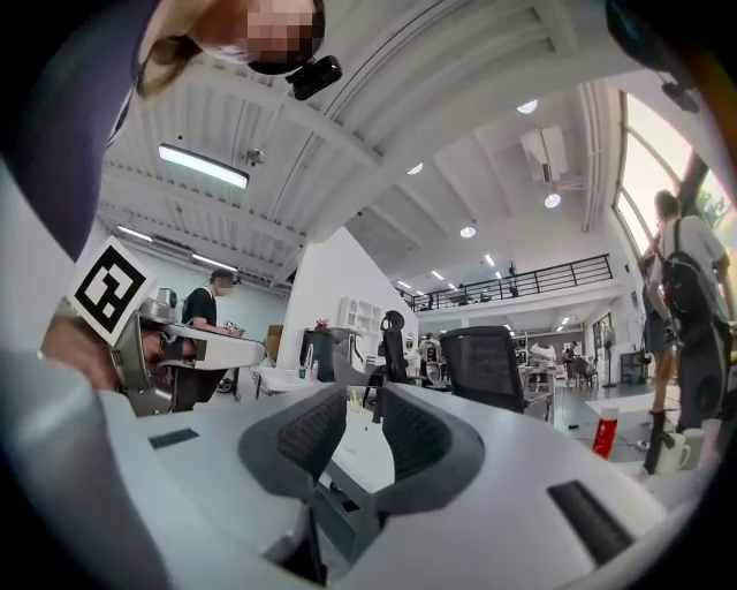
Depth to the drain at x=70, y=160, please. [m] not found
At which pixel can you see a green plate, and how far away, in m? not in the image
Can you tell how far the white table at x=363, y=452 is from the camera, in m? around 0.51m
